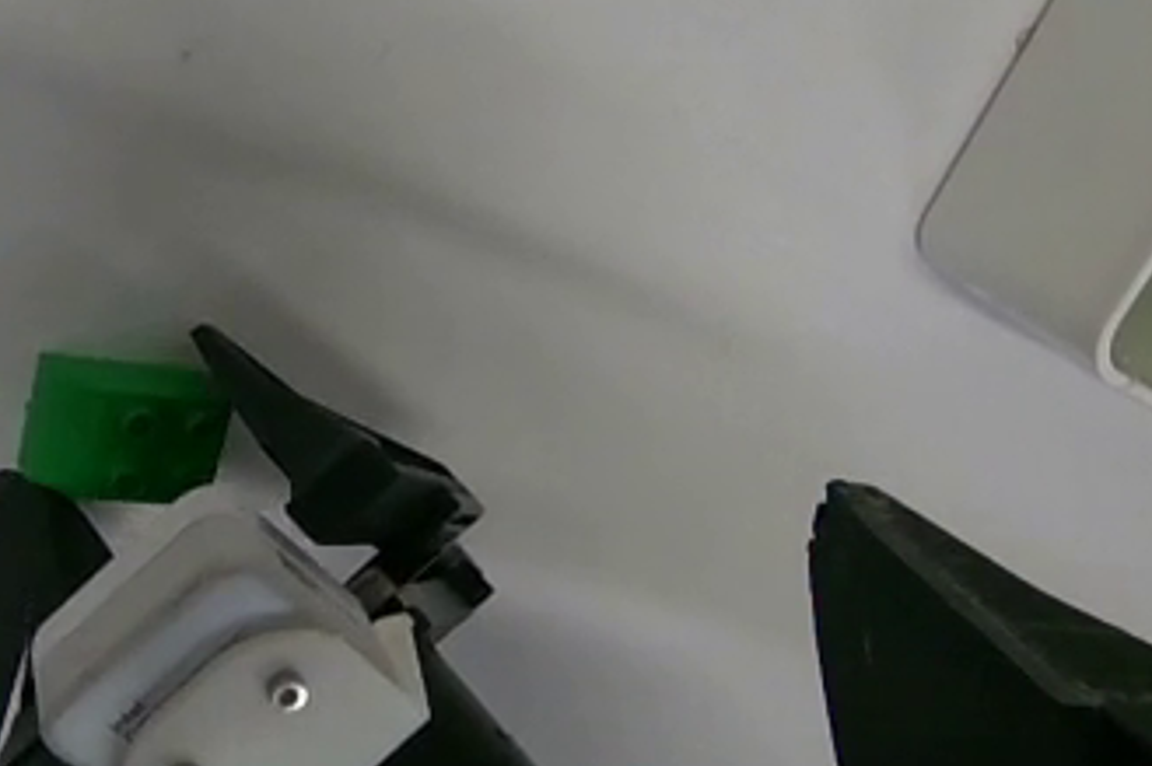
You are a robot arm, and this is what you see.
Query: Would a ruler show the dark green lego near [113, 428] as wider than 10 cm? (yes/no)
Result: no
